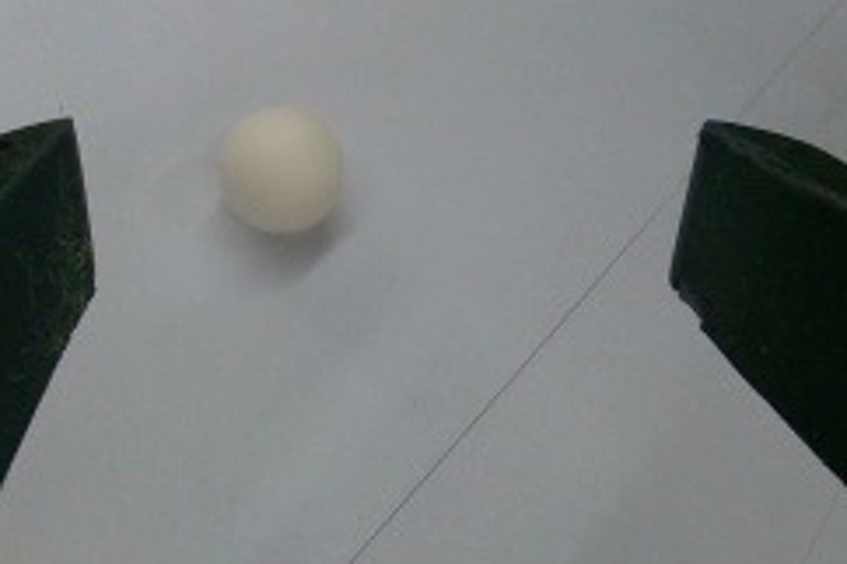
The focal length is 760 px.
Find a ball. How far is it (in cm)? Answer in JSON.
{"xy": [281, 169], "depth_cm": 22.6}
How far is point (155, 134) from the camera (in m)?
0.27
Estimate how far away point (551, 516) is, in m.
0.21
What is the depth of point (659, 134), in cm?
30.3
